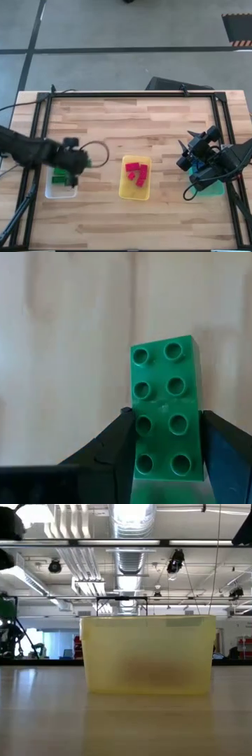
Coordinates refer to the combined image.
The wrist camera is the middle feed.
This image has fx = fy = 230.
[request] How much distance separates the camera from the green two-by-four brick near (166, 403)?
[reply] 9.6 centimetres
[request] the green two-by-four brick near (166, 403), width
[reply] 2.8 centimetres
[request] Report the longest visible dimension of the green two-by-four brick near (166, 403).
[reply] 6.0 centimetres
